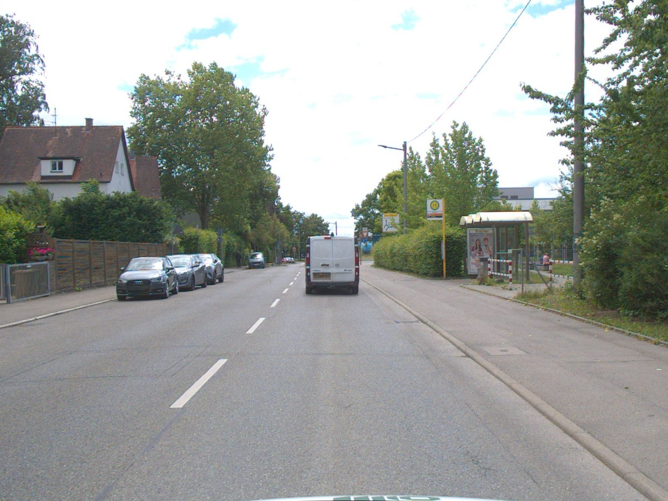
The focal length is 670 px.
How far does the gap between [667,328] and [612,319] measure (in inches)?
63.0

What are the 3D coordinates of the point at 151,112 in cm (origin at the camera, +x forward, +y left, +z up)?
(8037, 2163, 1559)

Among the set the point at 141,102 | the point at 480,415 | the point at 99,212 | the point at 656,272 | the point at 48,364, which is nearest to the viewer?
the point at 480,415

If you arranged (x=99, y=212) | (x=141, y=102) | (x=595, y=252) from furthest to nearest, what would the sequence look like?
1. (x=141, y=102)
2. (x=99, y=212)
3. (x=595, y=252)

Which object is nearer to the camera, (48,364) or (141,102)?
(48,364)

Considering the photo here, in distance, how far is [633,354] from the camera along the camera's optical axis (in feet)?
30.3

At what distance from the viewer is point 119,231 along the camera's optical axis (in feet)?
136

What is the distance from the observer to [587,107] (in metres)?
16.4

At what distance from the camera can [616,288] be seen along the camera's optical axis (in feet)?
46.9

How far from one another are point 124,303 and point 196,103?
59.8m

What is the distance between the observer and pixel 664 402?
21.2 ft

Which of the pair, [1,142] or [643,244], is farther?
[1,142]

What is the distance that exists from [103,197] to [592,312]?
1455 inches

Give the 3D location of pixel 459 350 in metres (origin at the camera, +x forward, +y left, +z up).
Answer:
(10.32, -1.92, -1.46)

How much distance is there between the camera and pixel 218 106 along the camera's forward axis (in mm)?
77956

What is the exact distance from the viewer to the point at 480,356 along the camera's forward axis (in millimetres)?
9416

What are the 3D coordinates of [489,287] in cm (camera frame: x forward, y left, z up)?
(2258, -525, -120)

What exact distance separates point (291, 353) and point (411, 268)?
30.3 meters

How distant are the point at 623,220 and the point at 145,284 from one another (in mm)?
15369

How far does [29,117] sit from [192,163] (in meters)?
19.1

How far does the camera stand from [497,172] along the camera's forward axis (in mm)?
35634

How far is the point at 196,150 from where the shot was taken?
258ft

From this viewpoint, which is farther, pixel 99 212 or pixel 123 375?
pixel 99 212
